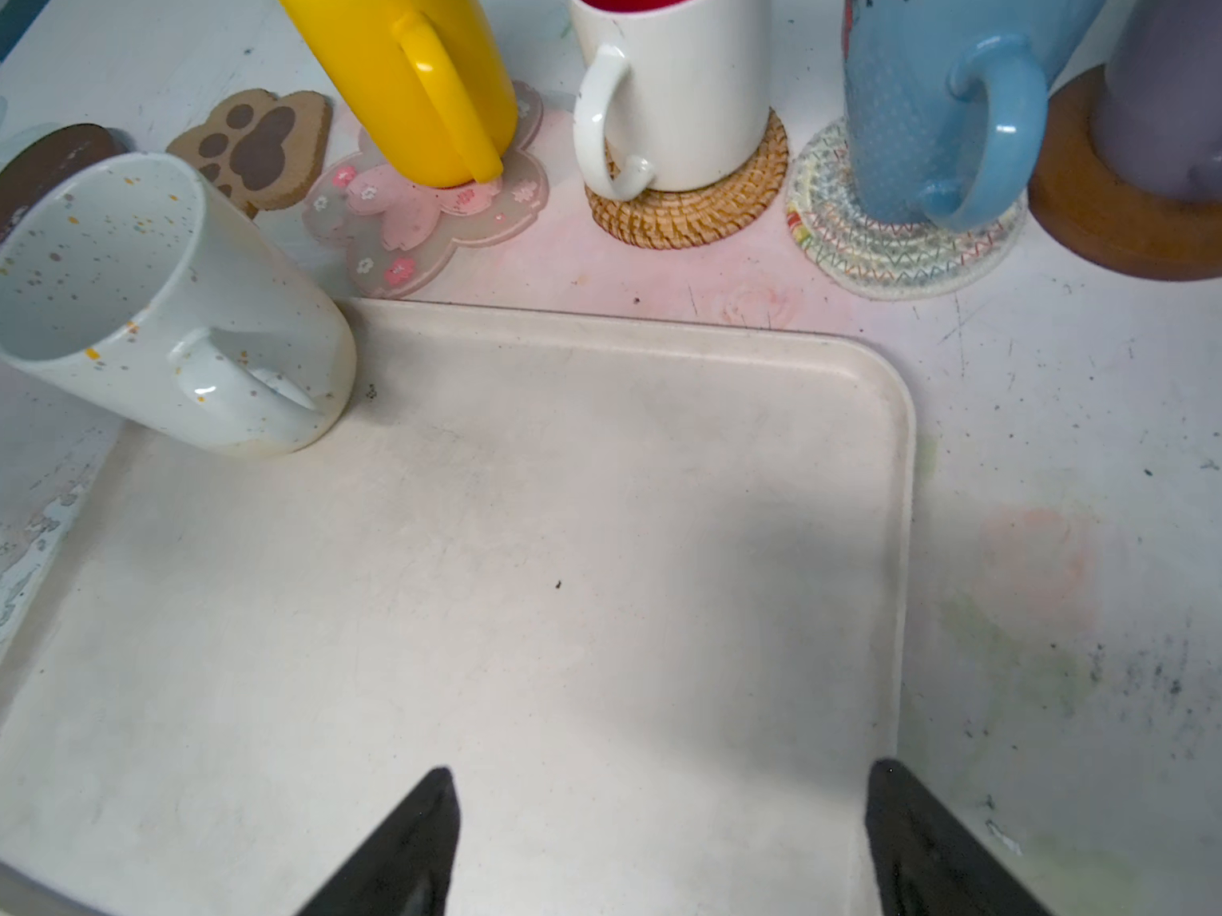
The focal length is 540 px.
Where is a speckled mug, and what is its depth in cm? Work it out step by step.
Location: (166, 314)
Edge pixels: (117, 414), (213, 190)
Span in pixels = √((213 − 117)² + (414 − 190)²) = 244 px
True span ≈ 8.5 cm
Distance = focal length × true span ÷ span in pixels = 540 × 8.5 ÷ 244 = 18.8 cm
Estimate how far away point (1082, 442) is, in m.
0.207
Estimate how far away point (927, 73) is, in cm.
17.5
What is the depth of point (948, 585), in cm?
19.8
